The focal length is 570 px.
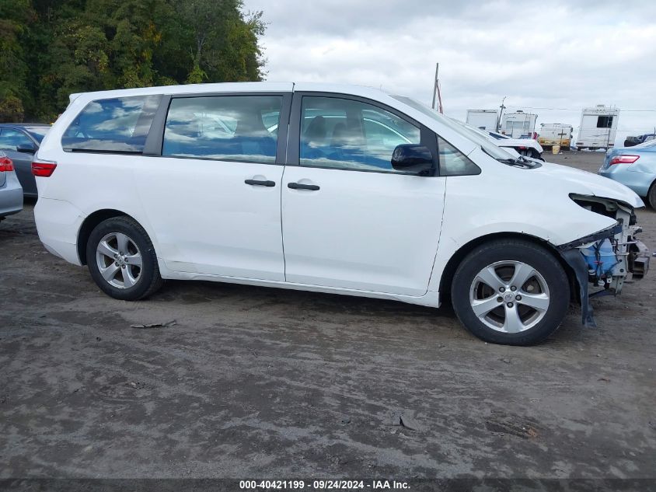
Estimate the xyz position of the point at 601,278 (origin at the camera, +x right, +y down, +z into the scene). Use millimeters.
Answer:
(2026, 242, 4241)

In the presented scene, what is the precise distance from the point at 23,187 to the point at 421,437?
9.55 metres

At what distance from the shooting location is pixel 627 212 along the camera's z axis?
4362mm

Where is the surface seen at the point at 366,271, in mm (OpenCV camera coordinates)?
(297, 198, 4422)

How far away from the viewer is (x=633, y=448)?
298 cm

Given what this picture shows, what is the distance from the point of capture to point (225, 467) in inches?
110

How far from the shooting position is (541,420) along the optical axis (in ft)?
10.7

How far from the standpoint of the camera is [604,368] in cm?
395

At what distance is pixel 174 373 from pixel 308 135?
2065 millimetres

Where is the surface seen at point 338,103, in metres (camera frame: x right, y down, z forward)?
(0.08, -1.13, 4.53)

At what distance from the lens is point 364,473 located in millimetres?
2748

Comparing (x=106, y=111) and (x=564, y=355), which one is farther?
(x=106, y=111)

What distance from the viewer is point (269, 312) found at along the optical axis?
16.5ft

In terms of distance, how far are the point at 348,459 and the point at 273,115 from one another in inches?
112

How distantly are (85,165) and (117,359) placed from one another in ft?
6.64

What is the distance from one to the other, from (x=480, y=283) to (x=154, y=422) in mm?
2465

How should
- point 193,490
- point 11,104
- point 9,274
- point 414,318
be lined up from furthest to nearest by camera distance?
point 11,104 → point 9,274 → point 414,318 → point 193,490

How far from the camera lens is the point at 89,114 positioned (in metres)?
5.31

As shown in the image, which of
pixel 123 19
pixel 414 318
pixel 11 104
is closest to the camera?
pixel 414 318

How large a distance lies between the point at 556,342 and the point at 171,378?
113 inches

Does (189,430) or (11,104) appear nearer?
(189,430)

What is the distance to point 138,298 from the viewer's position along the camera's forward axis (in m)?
5.21

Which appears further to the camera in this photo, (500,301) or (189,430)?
(500,301)
